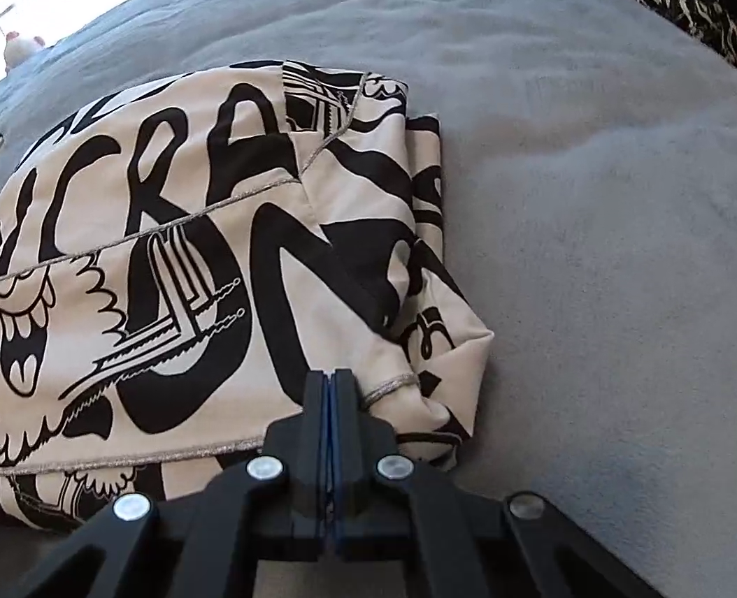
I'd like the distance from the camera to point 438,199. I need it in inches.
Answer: 7.7 inches
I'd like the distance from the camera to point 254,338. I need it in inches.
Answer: 5.6 inches
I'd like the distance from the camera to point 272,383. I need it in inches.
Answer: 5.2 inches
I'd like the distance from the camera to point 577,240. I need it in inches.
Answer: 7.2 inches
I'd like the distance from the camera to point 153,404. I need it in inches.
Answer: 5.3 inches
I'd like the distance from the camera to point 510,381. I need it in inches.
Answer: 6.1 inches
